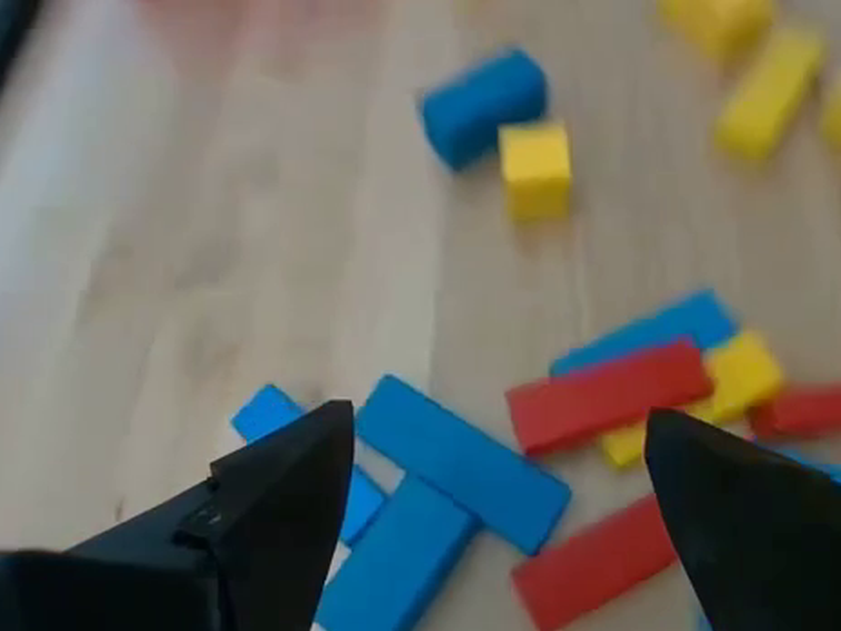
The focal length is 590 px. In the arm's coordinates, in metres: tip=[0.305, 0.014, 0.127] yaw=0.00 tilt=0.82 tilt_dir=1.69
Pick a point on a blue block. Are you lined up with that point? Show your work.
Blue block: at (499, 486)
Spot straight below the gripper: (528, 530)
Gap right in the image ≈ -0.010 m
Gap up in the image ≈ 0.015 m
Image right, in the arm's axes = (cos(yaw), sin(yaw)) = (cos(0.00), sin(0.00)) = (1.000, 0.000)
Image up, in the arm's axes = (-sin(yaw), cos(yaw)) = (0.000, 1.000)
Move = gap right × image right + gap up × image up = -0.010 × (1.000, 0.000) + 0.015 × (0.000, 1.000) = (-0.010, 0.015) m
New position = tip + move = (0.305, 0.014) + (-0.010, 0.015) = (0.295, 0.029) m
Distance to move = √((-0.010)² + 0.015²) = 0.018 m
Lined up (within 0.02 m)? 0.018 < 0.02, so yes
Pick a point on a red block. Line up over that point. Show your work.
Red block: at (571, 579)
Spot straight below the gripper: (528, 530)
Gap right in the image ≈ 0.015 m
Gap up in the image ≈ -0.018 m
Image right, in the arm's axes = (cos(yaw), sin(yaw)) = (cos(0.00), sin(0.00)) = (1.000, 0.000)
Image up, in the arm's axes = (-sin(yaw), cos(yaw)) = (0.000, 1.000)
Move = gap right × image right + gap up × image up = 0.015 × (1.000, 0.000) + (-0.018) × (0.000, 1.000) = (0.015, -0.018) m
New position = tip + move = (0.305, 0.014) + (0.015, -0.018) = (0.320, -0.004) m
Distance to move = √(0.015² + (-0.018)²) = 0.023 m
Lined up before the move (within 0.02 m)? 0.023 ≥ 0.02, so no
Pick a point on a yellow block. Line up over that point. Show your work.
Yellow block: at (765, 102)
Spot straight below the gripper: (528, 530)
Gap right in the image ≈ 0.126 m
Gap up in the image ≈ 0.194 m
Image right, in the arm's axes = (cos(yaw), sin(yaw)) = (cos(0.00), sin(0.00)) = (1.000, 0.000)
Image up, in the arm's axes = (-sin(yaw), cos(yaw)) = (0.000, 1.000)
Move = gap right × image right + gap up × image up = 0.126 × (1.000, 0.000) + 0.194 × (0.000, 1.000) = (0.126, 0.194) m
New position = tip + move = (0.305, 0.014) + (0.126, 0.194) = (0.431, 0.208) m
Distance to move = √(0.126² + 0.194²) = 0.231 m
Lined up before the move (within 0.02 m)? 0.231 ≥ 0.02, so no
